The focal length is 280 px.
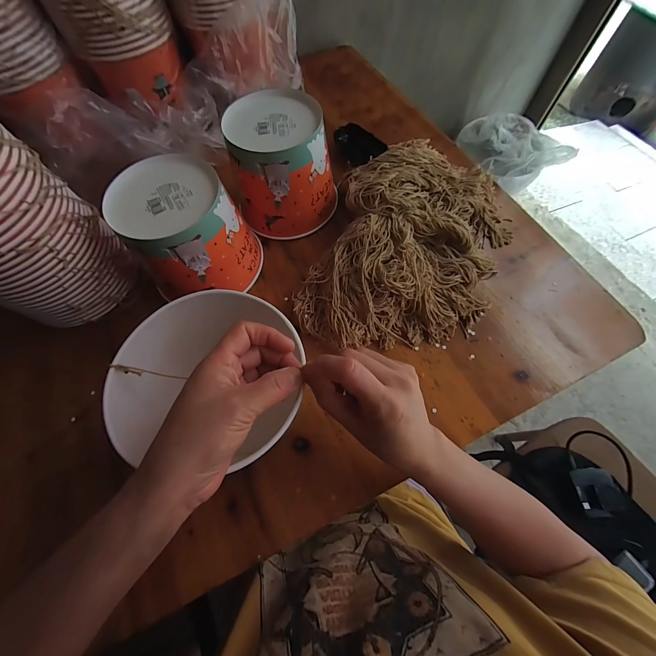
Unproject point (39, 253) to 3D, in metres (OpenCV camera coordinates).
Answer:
(-0.311, -0.081, 0.307)

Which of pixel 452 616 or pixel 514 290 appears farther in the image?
pixel 514 290

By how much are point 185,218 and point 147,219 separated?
4.2 centimetres

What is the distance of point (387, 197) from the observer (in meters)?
0.376

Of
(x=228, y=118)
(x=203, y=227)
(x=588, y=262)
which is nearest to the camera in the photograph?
(x=203, y=227)

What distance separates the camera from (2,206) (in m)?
0.267

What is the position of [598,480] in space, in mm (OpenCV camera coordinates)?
(502, 283, 527)

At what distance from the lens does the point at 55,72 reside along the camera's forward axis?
1.363 feet

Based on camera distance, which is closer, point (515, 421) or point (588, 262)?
point (515, 421)

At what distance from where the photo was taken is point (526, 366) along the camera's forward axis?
1.200ft

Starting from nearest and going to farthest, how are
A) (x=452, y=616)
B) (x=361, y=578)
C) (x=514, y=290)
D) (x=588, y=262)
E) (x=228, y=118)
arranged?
(x=452, y=616), (x=361, y=578), (x=228, y=118), (x=514, y=290), (x=588, y=262)

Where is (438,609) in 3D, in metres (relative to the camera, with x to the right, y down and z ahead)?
(0.082, 0.211, 0.213)

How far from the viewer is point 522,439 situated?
608 millimetres

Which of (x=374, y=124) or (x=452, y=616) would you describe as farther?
(x=374, y=124)

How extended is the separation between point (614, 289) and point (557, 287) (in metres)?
1.118

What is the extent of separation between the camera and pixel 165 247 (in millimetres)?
306

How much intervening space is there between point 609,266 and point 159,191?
159.0 centimetres

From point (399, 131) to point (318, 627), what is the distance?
706mm

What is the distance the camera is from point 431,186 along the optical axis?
0.410 metres

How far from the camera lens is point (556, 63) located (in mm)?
970

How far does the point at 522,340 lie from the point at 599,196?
1.658 metres

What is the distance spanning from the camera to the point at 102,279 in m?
0.383

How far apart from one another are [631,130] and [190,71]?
248.7 cm
